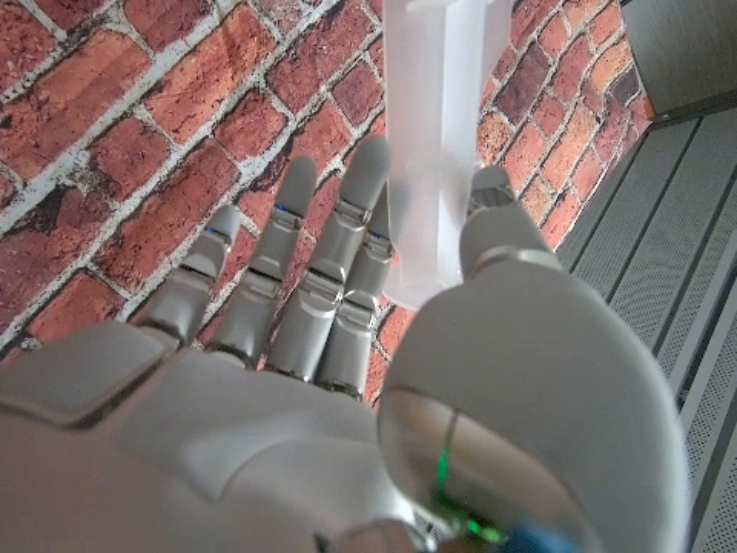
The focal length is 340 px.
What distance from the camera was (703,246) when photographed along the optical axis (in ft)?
4.254

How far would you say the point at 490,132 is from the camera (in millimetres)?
615

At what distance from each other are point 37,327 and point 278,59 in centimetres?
40.3

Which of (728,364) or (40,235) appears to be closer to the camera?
(40,235)

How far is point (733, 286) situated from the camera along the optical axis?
1.146 metres

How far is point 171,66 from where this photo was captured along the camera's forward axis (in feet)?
1.240

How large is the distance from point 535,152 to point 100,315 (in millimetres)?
712

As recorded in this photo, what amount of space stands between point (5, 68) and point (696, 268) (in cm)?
172.6

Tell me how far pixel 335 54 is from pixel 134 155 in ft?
0.950

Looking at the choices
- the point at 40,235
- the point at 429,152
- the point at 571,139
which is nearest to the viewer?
the point at 429,152

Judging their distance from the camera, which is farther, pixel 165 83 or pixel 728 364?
pixel 728 364

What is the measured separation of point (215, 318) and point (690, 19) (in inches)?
83.74

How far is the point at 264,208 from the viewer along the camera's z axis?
0.433 metres

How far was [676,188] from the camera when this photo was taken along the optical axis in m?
1.555

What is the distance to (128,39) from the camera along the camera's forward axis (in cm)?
35.6

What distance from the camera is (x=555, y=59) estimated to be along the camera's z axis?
2.346ft

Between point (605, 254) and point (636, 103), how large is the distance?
0.826 m

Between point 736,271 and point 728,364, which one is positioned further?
point 736,271

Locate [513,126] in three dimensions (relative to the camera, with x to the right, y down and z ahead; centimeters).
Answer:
(24.9, -24.1, 63.9)

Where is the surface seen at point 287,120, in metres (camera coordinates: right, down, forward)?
(-0.107, -0.187, 0.441)

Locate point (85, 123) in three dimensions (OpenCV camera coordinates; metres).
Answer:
(-0.305, -0.152, 0.340)

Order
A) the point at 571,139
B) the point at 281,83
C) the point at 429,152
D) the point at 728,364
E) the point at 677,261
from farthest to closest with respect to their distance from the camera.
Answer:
the point at 677,261, the point at 728,364, the point at 571,139, the point at 281,83, the point at 429,152

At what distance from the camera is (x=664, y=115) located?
6.086 ft
